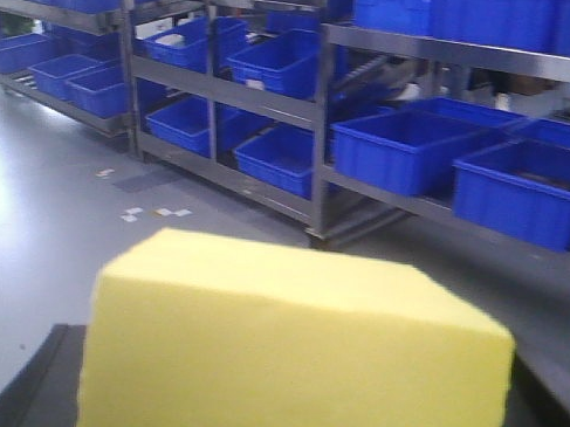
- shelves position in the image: (485, 57)
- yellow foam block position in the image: (286, 351)
